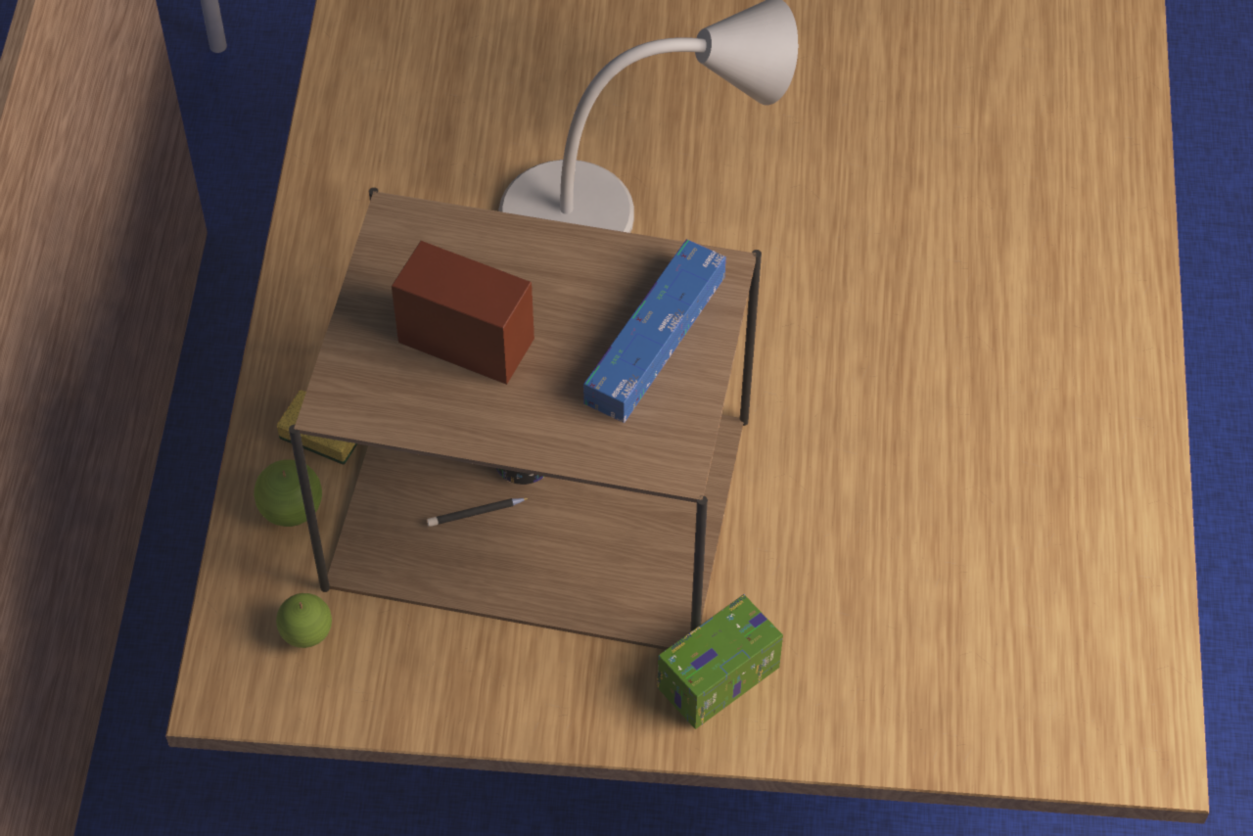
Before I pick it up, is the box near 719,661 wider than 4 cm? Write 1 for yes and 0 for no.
1

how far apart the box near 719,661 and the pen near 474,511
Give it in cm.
36

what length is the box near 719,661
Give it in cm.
14

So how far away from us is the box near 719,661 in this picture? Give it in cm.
263

